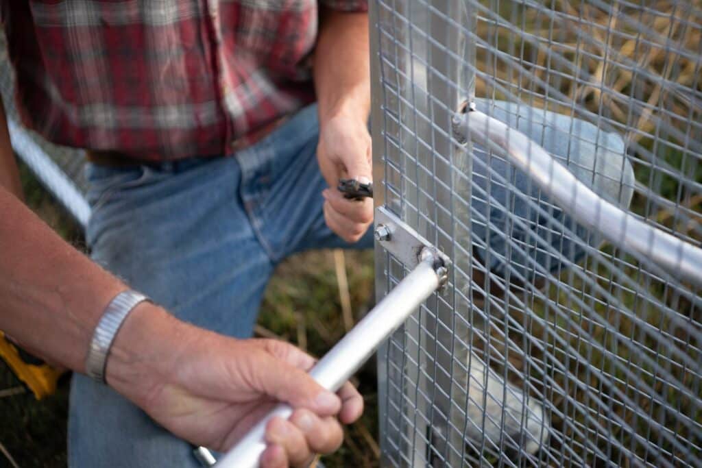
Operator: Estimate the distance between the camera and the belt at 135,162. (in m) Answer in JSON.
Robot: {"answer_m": 1.36}
